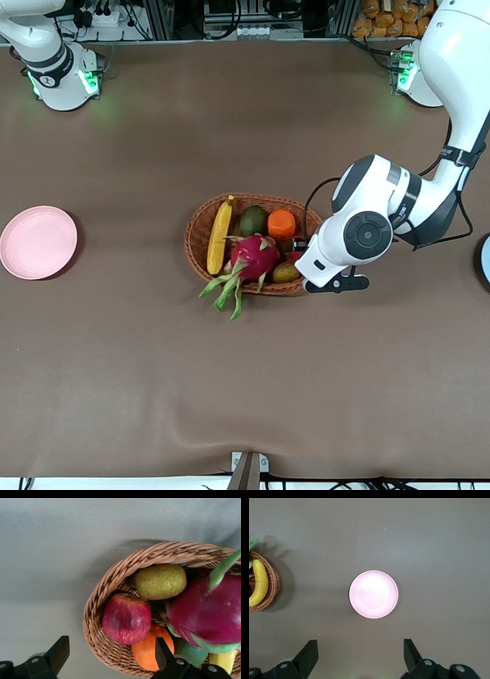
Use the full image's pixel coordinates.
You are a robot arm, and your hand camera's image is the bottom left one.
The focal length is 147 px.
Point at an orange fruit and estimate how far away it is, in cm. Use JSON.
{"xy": [150, 651], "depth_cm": 22.1}
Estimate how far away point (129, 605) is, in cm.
18.9
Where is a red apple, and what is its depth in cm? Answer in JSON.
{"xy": [126, 618], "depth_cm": 18.4}
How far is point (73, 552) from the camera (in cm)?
22.4
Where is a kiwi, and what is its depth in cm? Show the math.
Position in the image: (161, 581)
Opposite edges: (135, 585), (186, 578)
Size in pixels = √((186 − 135)² + (585 − 578)²) = 51 px
Actual size ≈ 6.5 cm
Distance = focal length × actual size ÷ size in pixels = 147 × 6.5 ÷ 51 = 18.7 cm
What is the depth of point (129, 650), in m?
0.28
